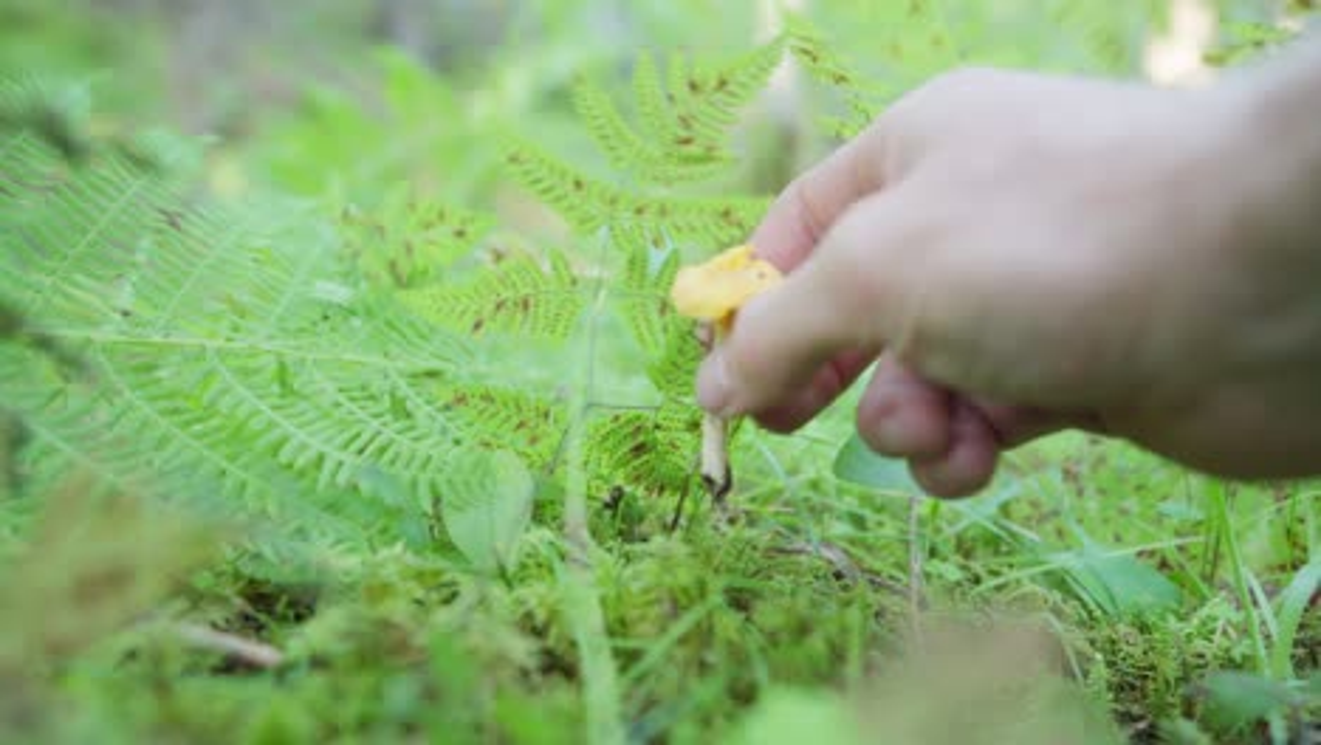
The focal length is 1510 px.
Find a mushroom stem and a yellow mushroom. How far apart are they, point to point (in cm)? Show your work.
Mushroom stem: at (715, 433), depth: about 36.4 cm
Yellow mushroom: at (718, 320), depth: about 35.3 cm
Gap across the image: about 2.7 cm
Depth gap = 36.4 - 35.3 = 1.1 cm
Total distance = sqrt(gap across the image^2 + depth gap^2) = sqrt(2.7^2 + 1.1^2) = 2.9 cm
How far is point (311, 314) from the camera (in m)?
0.41
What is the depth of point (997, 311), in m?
0.29
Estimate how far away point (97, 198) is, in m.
0.38
